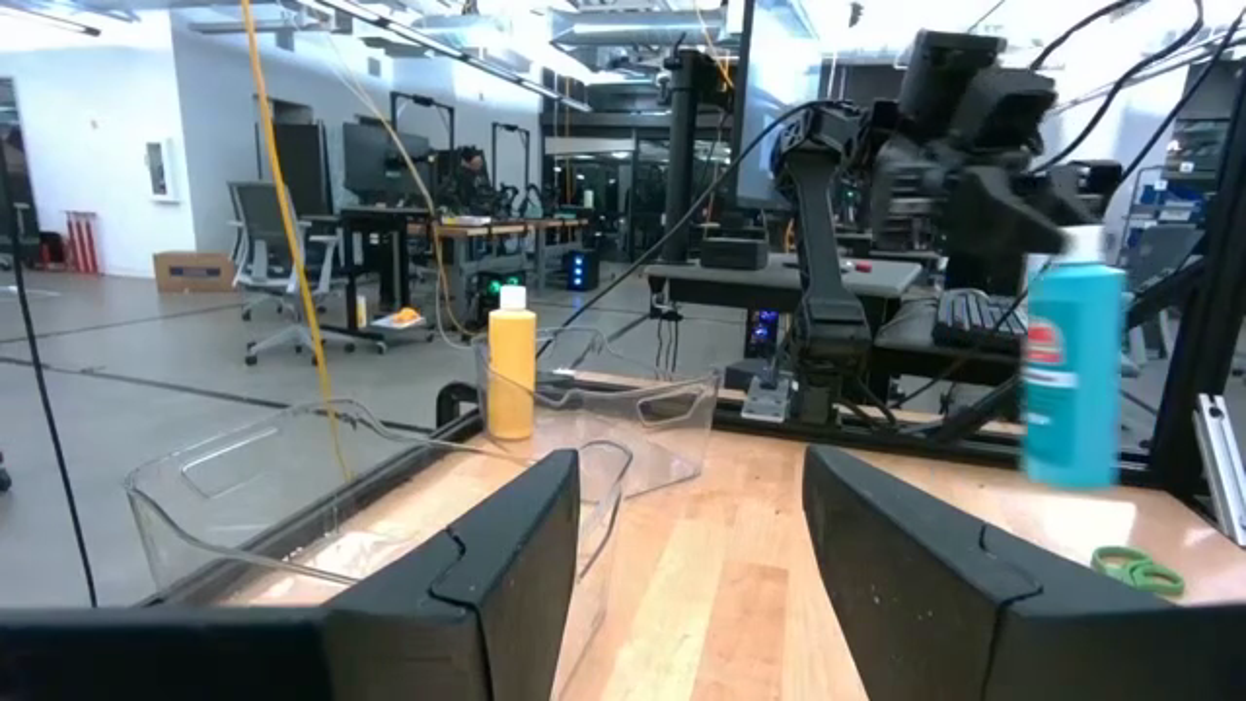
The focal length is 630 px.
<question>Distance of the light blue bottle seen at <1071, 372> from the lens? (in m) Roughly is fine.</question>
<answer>Somewhere near 0.38 m.</answer>
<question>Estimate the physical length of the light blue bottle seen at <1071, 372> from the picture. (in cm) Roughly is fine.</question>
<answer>About 16 cm, I think.</answer>
